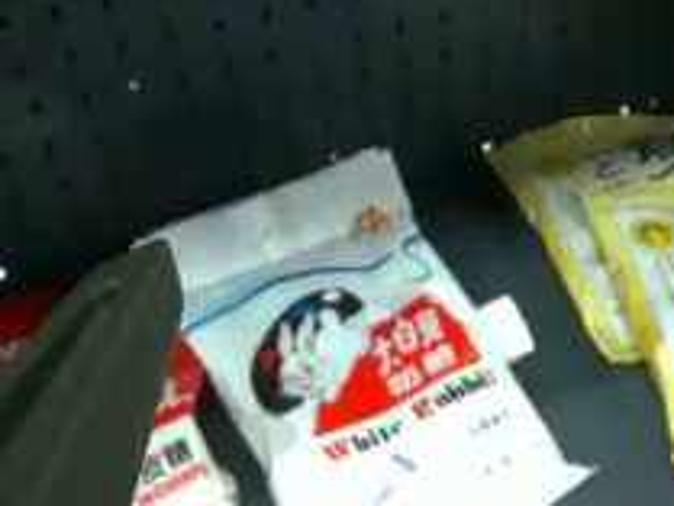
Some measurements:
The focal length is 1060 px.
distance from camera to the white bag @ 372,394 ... 48.6 cm
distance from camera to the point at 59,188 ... 60.8 cm
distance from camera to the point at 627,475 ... 48.0 cm
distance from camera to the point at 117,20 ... 56.1 cm
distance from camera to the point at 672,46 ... 66.3 cm
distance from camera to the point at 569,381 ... 52.4 cm
